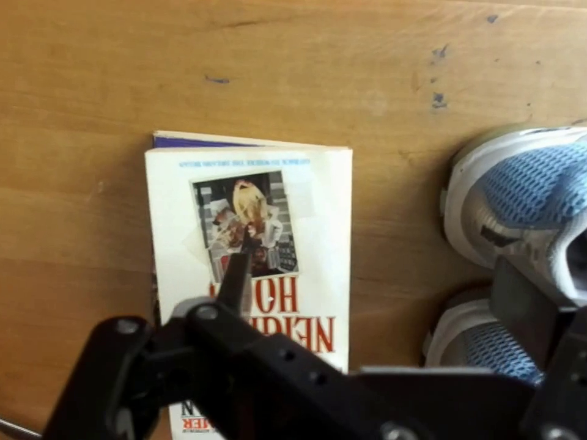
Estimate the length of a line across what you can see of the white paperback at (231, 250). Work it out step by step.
Real size ≈ 10.5 cm
Edges: (154, 249), (349, 253)
Apparent size = √((349 - 154)² + (253 - 249)²) = 195 px
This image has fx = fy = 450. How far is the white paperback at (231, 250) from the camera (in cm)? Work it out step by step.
Depth = focal length × real size / apparent size = 450 × 10.5 / 195 = 24.2 cm
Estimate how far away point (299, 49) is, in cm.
25.7
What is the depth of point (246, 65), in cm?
26.1
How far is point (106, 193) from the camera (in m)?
0.287
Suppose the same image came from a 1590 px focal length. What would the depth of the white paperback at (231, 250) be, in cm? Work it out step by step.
Depth = focal length × real size / apparent size = 1590 × 10.5 / 195 = 85.6 cm
